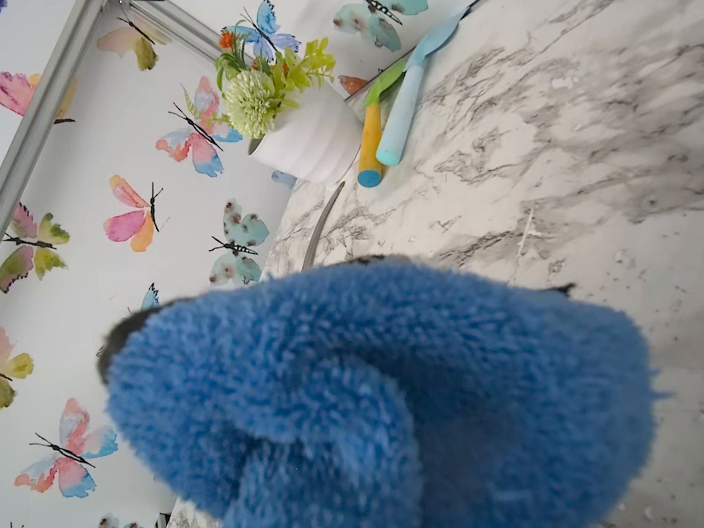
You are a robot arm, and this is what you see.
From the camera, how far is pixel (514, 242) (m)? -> 0.272
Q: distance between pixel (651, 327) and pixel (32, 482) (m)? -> 0.790
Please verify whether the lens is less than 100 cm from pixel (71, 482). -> Yes
